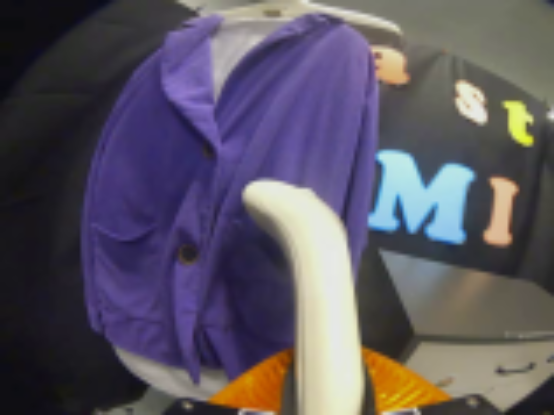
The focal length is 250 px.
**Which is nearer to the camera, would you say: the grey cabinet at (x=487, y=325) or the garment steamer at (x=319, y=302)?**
the garment steamer

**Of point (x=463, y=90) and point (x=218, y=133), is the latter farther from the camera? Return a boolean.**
false

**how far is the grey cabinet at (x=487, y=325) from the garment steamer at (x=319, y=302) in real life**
314 mm

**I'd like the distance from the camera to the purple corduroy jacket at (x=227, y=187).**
249 mm

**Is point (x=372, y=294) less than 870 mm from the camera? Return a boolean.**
true

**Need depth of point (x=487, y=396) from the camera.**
202 mm

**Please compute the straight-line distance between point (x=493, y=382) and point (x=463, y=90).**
1131 mm

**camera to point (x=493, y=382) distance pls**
192 mm

